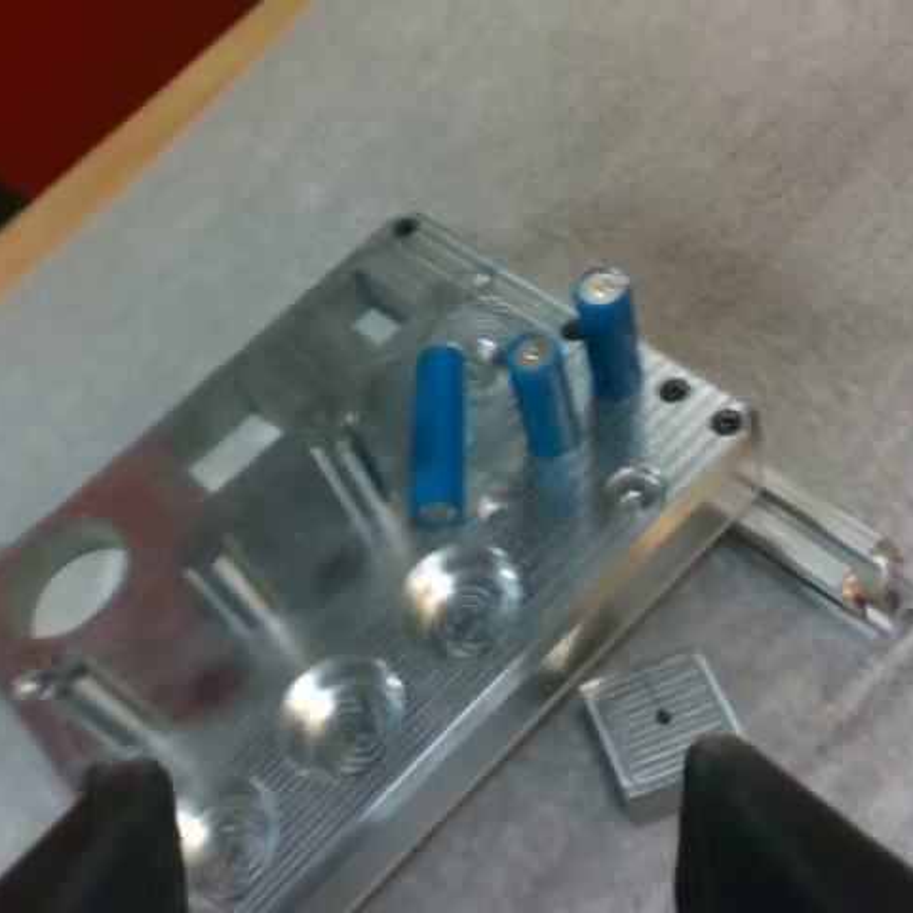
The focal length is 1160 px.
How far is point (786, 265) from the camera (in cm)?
47.8
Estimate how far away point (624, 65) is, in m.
0.572
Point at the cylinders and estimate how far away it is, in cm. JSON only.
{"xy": [436, 434], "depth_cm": 39.0}
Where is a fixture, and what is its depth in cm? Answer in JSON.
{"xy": [225, 573], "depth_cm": 36.1}
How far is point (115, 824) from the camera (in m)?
0.090
